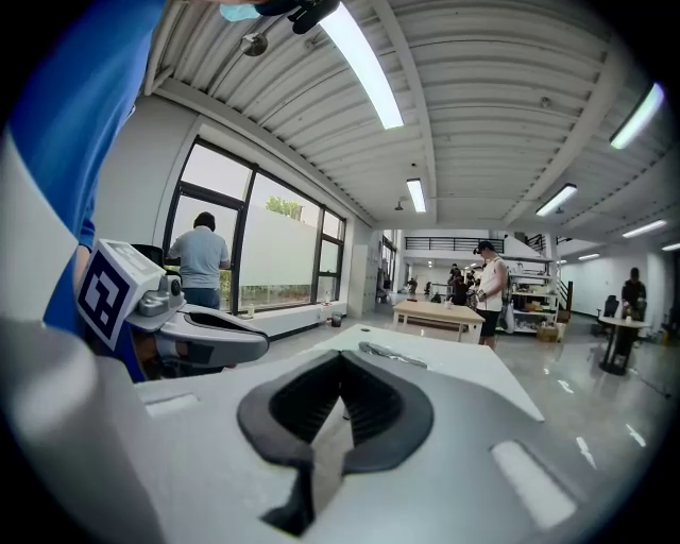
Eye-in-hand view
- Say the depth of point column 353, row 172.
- 2.58m
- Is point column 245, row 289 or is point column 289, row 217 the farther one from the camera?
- point column 289, row 217
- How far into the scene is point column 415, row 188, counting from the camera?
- 2.20m
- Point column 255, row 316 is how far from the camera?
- 2.10m
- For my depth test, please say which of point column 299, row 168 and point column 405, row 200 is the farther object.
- point column 405, row 200
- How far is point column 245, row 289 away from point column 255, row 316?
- 0.42m
